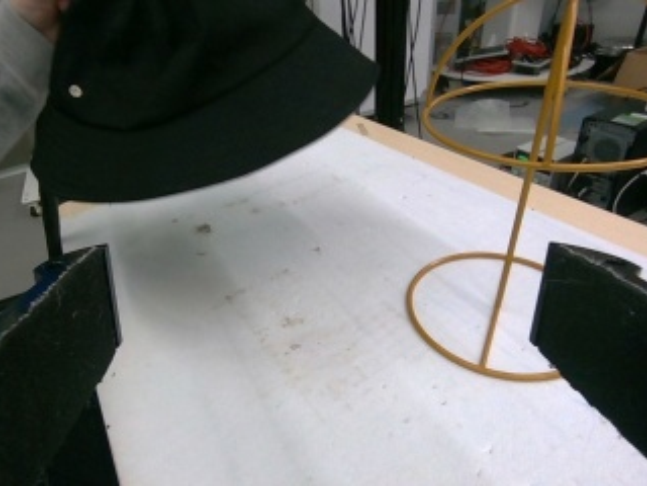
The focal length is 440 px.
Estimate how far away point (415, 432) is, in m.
0.305
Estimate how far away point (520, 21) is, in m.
2.912
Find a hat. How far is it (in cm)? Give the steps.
Pixel: (201, 86)
Edges: (47, 101), (358, 101)
Size in pixels = 358 - 47 = 311 px
Physical size ≈ 24.3 cm
Distance from the camera = focal length × physical size / size in pixels = 440 × 24.3 / 311 = 34.4 cm
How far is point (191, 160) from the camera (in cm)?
29.9
